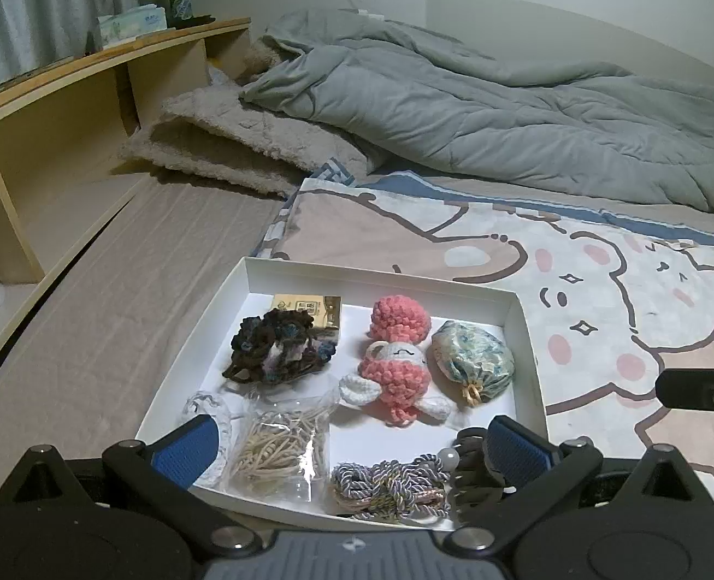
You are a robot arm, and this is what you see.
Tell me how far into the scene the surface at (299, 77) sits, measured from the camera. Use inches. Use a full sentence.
Seen from the camera, the surface at (299, 77) lies at a depth of 25.2 inches.

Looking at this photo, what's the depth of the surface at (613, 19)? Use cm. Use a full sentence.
From the lens, the surface at (613, 19) is about 89.5 centimetres away.

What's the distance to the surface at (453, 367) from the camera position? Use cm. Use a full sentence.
From where the picture was taken, the surface at (453, 367) is about 36.0 centimetres away.

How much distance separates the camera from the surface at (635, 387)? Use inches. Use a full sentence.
The range from the camera to the surface at (635, 387) is 14.3 inches.

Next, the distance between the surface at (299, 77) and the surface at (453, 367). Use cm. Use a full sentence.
From the surface at (299, 77) to the surface at (453, 367) it is 55.5 centimetres.

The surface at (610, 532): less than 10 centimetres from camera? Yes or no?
Yes

